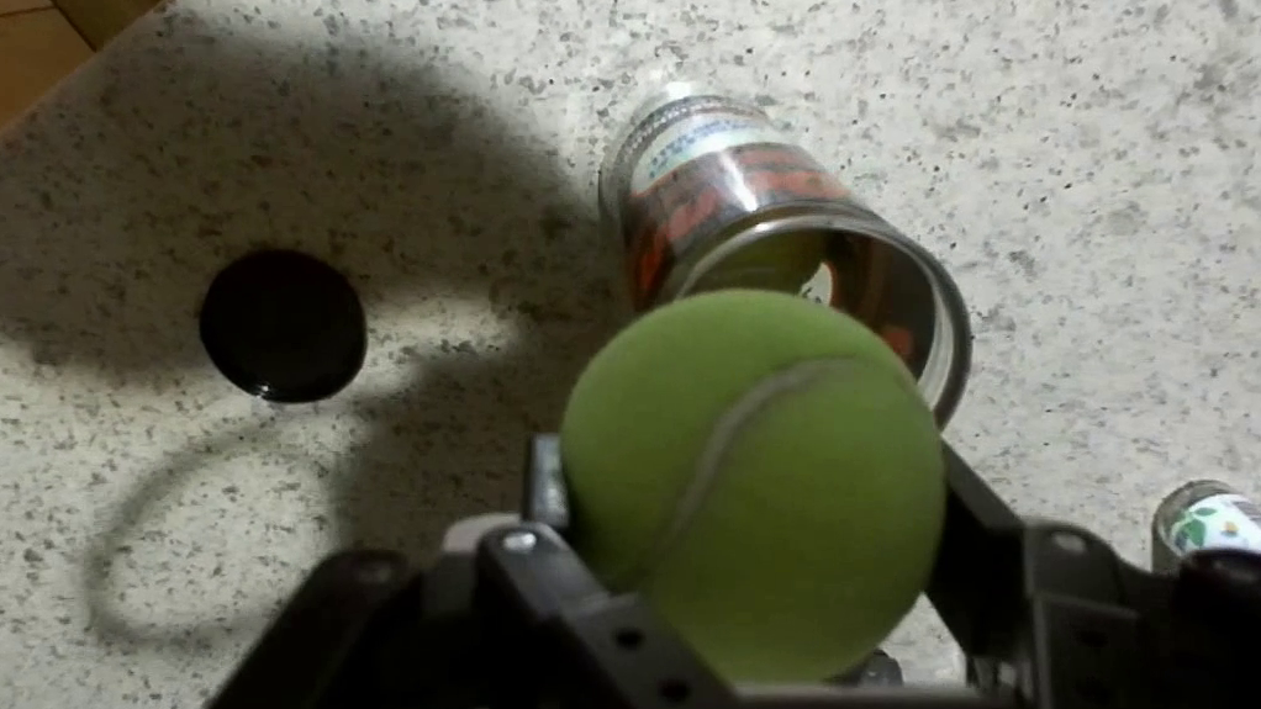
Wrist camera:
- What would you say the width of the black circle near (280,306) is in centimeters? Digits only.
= 7.7
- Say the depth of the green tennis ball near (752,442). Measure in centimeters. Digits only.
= 13.7
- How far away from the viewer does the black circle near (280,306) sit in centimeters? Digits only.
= 42.8
